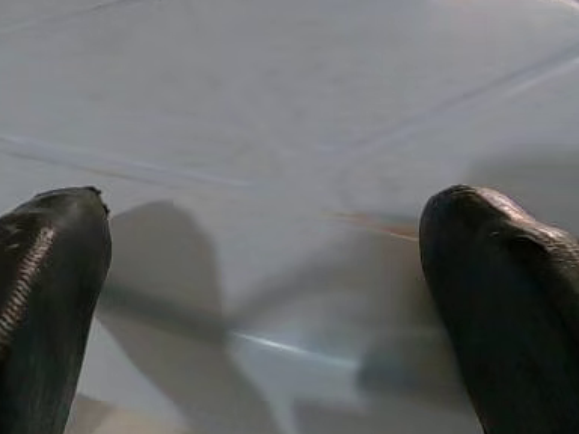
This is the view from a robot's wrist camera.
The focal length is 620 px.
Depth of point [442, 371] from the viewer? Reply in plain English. The scene depth at point [442, 371] is 10 centimeters.
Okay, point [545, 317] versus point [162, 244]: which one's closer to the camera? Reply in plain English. Between point [545, 317] and point [162, 244], the lens is nearest to point [545, 317].
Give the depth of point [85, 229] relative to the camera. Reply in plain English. The image puts point [85, 229] at a depth of 9 centimeters.
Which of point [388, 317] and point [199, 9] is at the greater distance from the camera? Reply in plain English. Between point [388, 317] and point [199, 9], the more distant from the lens is point [199, 9].
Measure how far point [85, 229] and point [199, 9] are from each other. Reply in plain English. The 3D distance between point [85, 229] and point [199, 9] comes to 14 centimeters.
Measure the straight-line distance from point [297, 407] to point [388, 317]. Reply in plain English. Going straight from point [297, 407] to point [388, 317] covers 2 centimeters.
